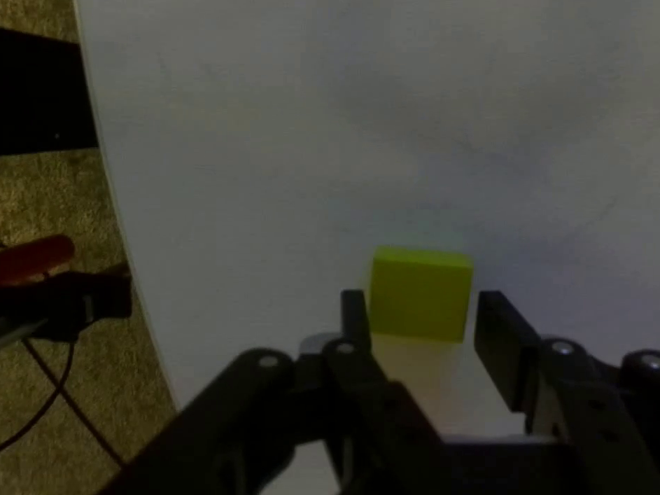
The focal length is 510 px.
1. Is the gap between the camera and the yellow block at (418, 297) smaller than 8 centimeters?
no
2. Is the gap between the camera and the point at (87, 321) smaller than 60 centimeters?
yes
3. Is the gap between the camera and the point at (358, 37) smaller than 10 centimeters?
no
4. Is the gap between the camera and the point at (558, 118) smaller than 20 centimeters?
yes
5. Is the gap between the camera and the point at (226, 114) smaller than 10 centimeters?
no
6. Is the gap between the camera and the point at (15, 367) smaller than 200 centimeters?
yes
